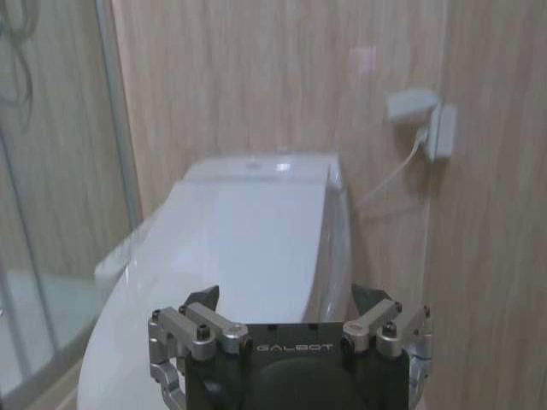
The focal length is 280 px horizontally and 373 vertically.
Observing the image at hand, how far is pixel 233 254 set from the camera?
0.531 metres

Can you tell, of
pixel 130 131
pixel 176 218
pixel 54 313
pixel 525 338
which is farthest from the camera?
pixel 130 131

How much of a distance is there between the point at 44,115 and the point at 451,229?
3.813 feet

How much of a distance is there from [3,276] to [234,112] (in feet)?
2.443

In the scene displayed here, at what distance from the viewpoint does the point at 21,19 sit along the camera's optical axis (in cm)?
76.8

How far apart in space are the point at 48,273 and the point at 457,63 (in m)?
1.243

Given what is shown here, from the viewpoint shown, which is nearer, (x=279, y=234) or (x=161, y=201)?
(x=279, y=234)

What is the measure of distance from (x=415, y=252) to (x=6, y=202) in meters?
1.184

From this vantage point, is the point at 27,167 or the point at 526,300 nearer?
the point at 526,300

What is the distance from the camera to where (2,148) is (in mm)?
727

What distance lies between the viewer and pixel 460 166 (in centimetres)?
64.7

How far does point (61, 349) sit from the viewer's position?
901mm

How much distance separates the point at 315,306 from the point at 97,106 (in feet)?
3.187

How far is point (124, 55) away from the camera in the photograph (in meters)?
1.035

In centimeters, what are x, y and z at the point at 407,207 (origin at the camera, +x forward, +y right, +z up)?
(87.7, 41.1, 0.9)

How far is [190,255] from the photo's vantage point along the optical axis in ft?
1.813

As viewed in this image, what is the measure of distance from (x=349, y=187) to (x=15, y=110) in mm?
977

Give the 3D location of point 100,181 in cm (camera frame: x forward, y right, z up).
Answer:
(102.4, -65.4, 8.1)

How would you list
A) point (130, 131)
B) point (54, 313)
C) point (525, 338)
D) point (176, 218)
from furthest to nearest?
point (130, 131) → point (54, 313) → point (176, 218) → point (525, 338)

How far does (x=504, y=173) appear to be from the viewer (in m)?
0.466

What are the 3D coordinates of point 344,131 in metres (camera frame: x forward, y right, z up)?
(0.895, 0.218, 0.190)

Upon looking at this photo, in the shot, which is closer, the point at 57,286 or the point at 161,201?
the point at 57,286

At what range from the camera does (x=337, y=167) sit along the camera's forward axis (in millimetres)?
740
